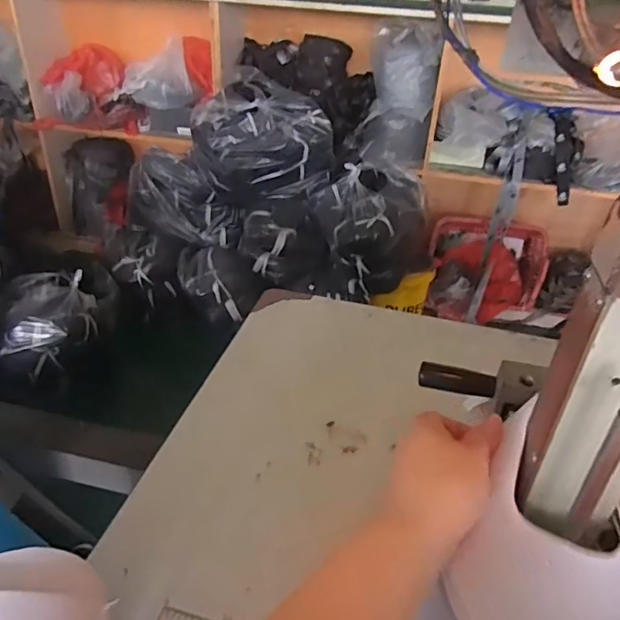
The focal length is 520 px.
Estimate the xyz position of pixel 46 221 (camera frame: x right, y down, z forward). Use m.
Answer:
(-1.045, -0.350, 2.067)

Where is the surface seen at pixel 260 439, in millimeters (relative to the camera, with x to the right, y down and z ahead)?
(-52, 136, 545)

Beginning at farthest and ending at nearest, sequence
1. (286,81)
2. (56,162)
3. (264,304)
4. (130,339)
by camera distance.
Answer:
(56,162) > (286,81) > (130,339) > (264,304)

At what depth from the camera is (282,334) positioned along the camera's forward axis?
733mm

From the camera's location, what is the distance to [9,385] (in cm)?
150.3

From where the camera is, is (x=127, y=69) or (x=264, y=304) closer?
(x=264, y=304)

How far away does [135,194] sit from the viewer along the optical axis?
170.7 centimetres

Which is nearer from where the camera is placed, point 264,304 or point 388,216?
point 264,304

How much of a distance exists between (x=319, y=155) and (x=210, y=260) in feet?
1.625

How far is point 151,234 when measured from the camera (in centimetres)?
178.5

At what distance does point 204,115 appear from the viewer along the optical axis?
1.608m

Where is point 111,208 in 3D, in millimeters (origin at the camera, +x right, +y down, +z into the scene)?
(-798, -407, 2097)

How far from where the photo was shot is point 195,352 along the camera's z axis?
1676 mm

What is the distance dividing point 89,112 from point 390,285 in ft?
4.130

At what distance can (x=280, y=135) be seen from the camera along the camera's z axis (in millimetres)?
1617

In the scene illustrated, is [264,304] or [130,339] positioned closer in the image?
[264,304]

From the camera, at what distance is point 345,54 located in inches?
72.93

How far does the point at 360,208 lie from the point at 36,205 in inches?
51.61

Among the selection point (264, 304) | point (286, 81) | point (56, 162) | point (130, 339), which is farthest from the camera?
point (56, 162)

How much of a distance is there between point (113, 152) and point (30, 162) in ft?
1.115

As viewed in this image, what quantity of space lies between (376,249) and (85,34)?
4.645 ft

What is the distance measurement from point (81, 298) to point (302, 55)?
3.646 ft

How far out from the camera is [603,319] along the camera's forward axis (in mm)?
256
